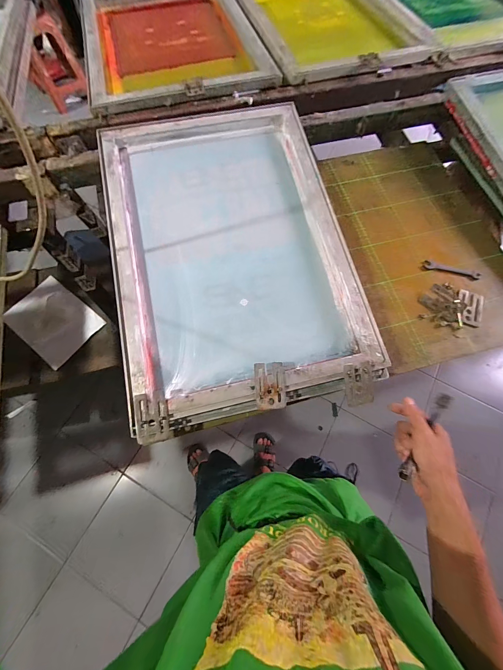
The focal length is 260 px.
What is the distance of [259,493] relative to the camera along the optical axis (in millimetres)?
543

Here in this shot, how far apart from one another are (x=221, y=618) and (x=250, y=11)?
1667 millimetres

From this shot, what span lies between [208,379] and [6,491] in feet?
5.311

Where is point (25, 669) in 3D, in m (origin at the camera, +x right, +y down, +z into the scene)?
(-0.931, 1.378, 1.088)

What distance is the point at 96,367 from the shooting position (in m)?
1.329

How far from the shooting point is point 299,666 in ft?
0.633

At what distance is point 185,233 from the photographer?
577 millimetres

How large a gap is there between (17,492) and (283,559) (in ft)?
5.694

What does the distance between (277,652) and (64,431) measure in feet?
5.386

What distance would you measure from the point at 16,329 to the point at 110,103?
113.4cm

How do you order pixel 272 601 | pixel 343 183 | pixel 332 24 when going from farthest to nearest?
pixel 332 24, pixel 343 183, pixel 272 601

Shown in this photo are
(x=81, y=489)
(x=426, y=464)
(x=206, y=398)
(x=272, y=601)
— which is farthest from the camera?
(x=81, y=489)

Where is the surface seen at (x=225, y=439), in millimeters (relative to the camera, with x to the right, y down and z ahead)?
(-135, 556, 1400)

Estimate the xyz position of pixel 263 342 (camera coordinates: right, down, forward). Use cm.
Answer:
(2.5, 1.5, 52.6)

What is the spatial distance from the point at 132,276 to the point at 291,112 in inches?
22.83

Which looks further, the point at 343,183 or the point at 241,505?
the point at 343,183

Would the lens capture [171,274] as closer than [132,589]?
Yes

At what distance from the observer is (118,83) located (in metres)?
0.832

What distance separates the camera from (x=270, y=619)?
229 mm

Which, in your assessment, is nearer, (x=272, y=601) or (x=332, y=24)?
(x=272, y=601)

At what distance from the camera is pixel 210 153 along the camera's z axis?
657 millimetres

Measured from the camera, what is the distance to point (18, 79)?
2.700 ft

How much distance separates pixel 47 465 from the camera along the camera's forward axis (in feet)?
4.604
